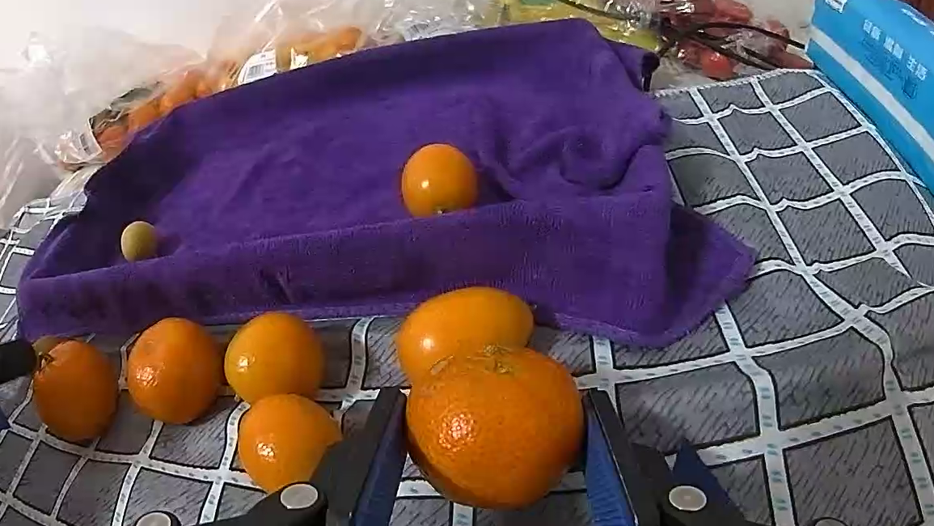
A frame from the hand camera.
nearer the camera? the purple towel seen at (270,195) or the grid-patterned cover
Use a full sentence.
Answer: Measured from the camera, the closer of the purple towel seen at (270,195) and the grid-patterned cover is the grid-patterned cover.
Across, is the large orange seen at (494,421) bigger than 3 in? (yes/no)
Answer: no
